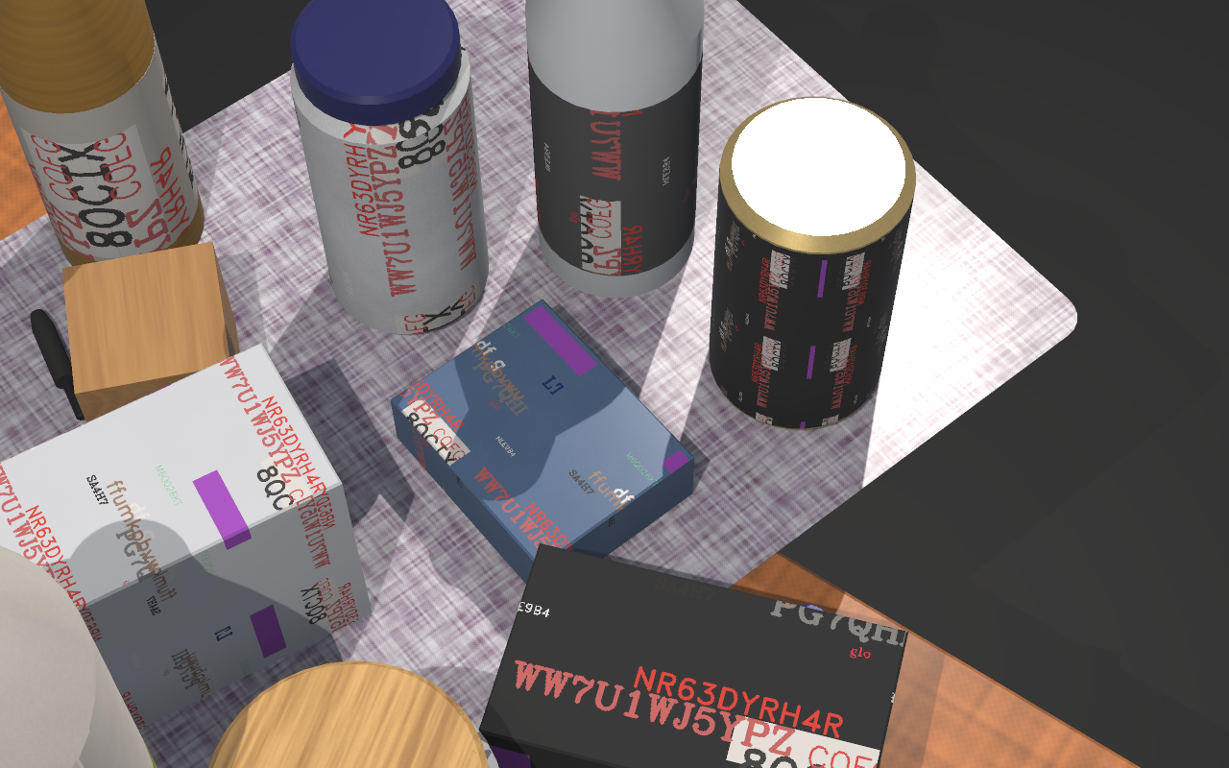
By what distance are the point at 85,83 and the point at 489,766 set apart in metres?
0.283

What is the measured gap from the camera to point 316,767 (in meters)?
0.615

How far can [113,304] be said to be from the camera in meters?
0.771

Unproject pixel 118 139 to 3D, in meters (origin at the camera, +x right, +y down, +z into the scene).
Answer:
(-0.178, -0.088, 0.772)

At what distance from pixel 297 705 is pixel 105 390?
17.9 cm

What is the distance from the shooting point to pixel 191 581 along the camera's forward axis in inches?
26.94

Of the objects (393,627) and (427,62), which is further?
(393,627)

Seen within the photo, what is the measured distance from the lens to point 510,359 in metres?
0.789

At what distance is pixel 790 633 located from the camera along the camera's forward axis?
26.82 inches

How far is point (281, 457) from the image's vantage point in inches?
27.18

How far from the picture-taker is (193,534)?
676 mm

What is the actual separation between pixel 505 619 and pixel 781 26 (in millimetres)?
1118

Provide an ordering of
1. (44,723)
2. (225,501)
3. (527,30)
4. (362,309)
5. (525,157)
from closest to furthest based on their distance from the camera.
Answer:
1. (44,723)
2. (225,501)
3. (527,30)
4. (362,309)
5. (525,157)

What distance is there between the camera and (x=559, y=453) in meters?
0.768

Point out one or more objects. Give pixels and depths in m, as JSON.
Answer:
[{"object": "cube", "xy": [145, 324], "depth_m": 0.767}, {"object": "jar", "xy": [392, 158], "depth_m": 0.731}]

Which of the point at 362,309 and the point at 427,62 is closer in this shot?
the point at 427,62

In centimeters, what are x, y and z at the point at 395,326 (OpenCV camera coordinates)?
(-8.4, -2.2, 81.8)

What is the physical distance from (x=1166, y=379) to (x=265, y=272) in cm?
94.7
